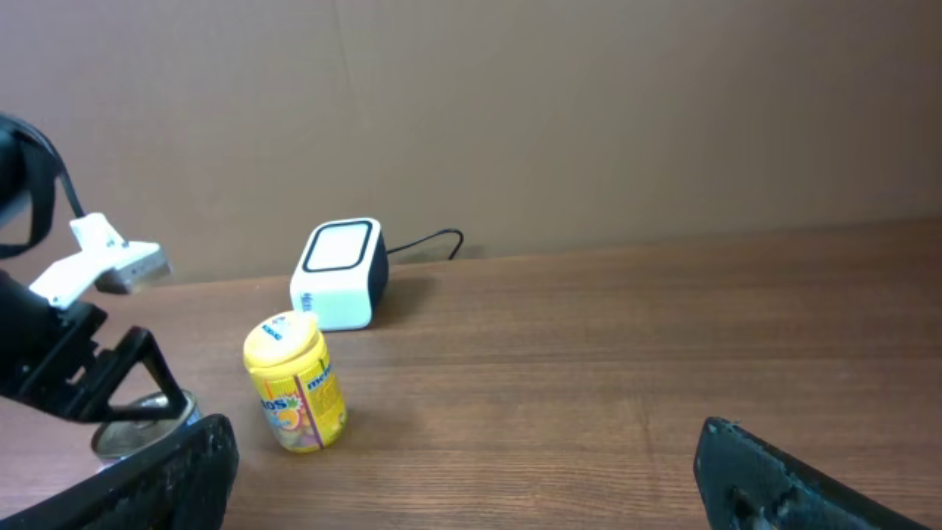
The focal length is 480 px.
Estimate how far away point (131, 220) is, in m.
0.706
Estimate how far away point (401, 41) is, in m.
0.550
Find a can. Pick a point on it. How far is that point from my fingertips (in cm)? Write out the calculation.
Where the fingertips would meet: pixel (465, 439), depth: about 9.5 cm
Can: pixel (286, 355), depth: about 32.6 cm
Ahead = object depth - fingertip depth = 32.6 - 9.5 = 23.1 cm
Right of the fingertips: about -12.3 cm
Down from the fingertips: about 2.8 cm
Straight-line distance = sqrt(ahead^2 + right^2 + down^2) = sqrt(23.1^2 + (-12.3)^2 + 2.8^2) = 26.3 cm
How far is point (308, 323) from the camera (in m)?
0.349
